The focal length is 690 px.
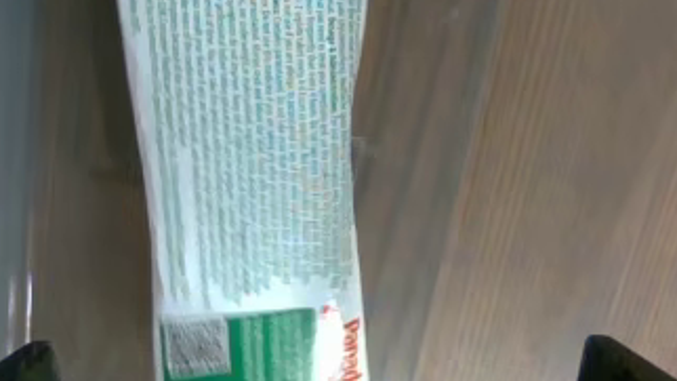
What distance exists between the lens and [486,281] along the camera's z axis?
0.668 ft

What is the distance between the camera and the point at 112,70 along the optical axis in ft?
0.54

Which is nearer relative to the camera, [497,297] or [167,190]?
[167,190]

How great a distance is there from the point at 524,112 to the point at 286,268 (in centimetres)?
8.2

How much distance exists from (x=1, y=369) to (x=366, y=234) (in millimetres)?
118

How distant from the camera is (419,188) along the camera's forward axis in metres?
0.19

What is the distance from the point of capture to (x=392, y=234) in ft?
0.63

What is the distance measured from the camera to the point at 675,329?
22.2 cm

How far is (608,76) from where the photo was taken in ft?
0.61

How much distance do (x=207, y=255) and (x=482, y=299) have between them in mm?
94

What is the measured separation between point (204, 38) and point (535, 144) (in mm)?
101

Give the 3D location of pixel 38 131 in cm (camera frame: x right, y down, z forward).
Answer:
(-7.4, -1.5, 16.7)

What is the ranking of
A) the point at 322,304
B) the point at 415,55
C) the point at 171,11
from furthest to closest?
the point at 415,55
the point at 322,304
the point at 171,11

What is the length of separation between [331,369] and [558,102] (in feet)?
0.31

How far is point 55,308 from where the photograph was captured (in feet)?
0.60

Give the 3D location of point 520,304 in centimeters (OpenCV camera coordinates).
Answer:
(5.4, 3.4, 20.9)

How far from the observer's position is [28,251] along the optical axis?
0.583ft

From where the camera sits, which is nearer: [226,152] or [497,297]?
[226,152]

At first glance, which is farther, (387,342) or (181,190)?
(387,342)

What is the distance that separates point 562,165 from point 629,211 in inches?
1.09

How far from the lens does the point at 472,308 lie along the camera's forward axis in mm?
206

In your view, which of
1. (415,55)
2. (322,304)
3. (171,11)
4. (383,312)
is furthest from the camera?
(383,312)

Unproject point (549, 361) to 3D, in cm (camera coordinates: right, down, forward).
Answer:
(6.6, 5.3, 21.8)
